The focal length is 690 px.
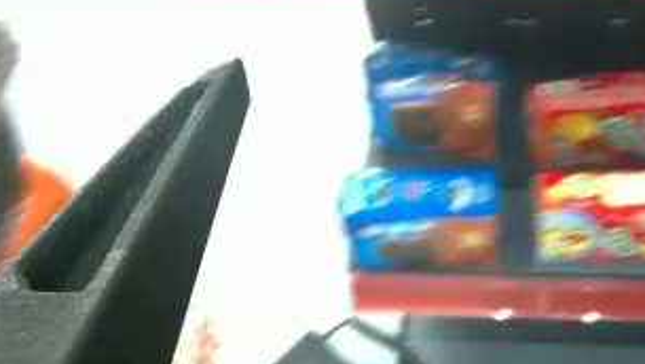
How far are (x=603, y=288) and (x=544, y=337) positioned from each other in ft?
1.289

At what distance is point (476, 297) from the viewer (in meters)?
0.649

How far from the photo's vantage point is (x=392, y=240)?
60.9 centimetres

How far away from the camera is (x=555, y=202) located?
22.23 inches

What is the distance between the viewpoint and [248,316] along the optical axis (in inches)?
47.28

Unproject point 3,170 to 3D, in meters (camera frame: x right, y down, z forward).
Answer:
(-0.163, -0.008, 0.405)

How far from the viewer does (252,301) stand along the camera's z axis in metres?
1.204

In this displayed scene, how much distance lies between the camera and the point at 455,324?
102.0 centimetres

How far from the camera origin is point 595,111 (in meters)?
0.591

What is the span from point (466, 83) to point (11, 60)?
0.362 metres

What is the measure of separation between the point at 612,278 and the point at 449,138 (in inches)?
7.89

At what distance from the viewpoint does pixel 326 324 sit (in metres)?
1.148

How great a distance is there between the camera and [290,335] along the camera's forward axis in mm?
1181

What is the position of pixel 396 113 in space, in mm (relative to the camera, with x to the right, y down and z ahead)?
(72, -66, 668)

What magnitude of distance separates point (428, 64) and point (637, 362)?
1.903 ft

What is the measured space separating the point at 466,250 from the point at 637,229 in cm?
15.0

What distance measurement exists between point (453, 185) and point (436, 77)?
0.354 ft

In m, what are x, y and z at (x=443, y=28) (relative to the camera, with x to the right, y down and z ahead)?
(0.115, -0.147, 0.652)
